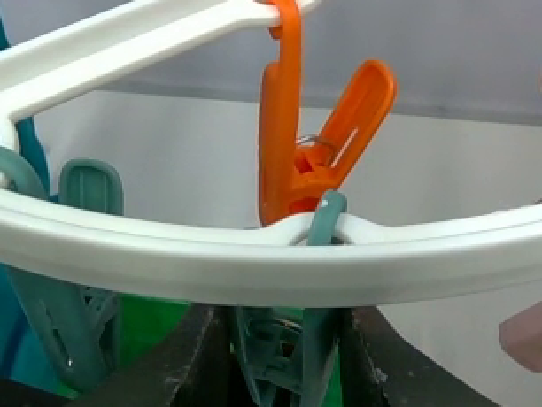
<question>Range to the teal clip at pixel (294, 370), in mm? Just the number.</question>
<answer>146</answer>
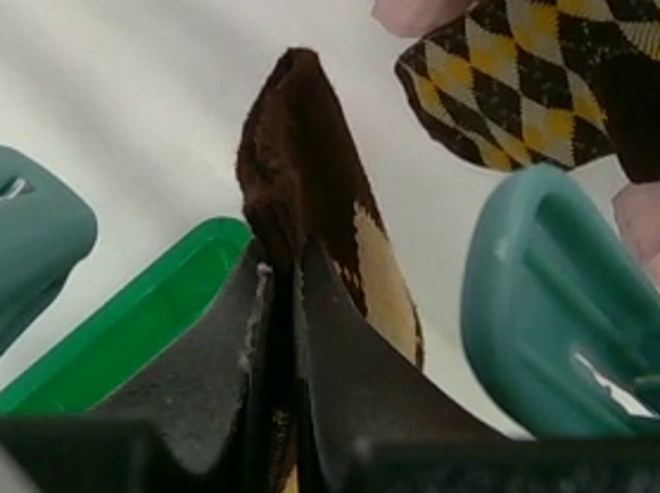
<question>Range to the point at (65, 382), in mm? Just the number.</question>
<answer>441</answer>
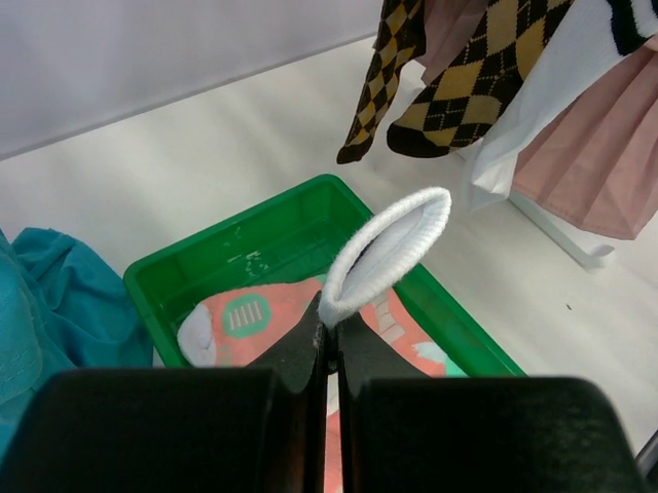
<question>Range to the point at (617, 129), in mm? Just the number.</question>
<answer>284</answer>
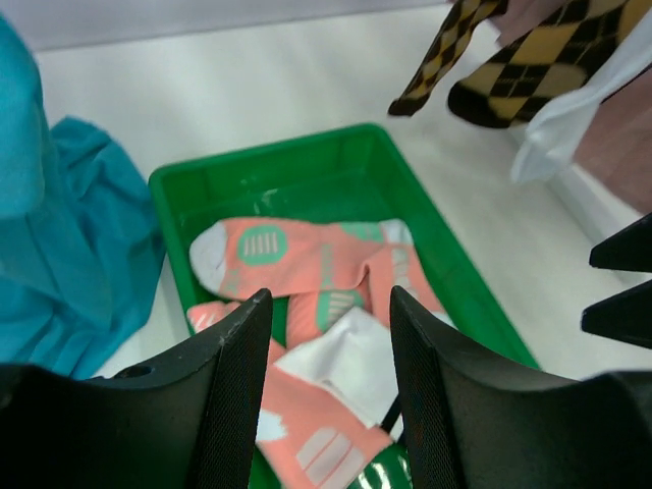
<question>Range to the point at (226, 295), in mm? Just the number.</question>
<answer>351</answer>
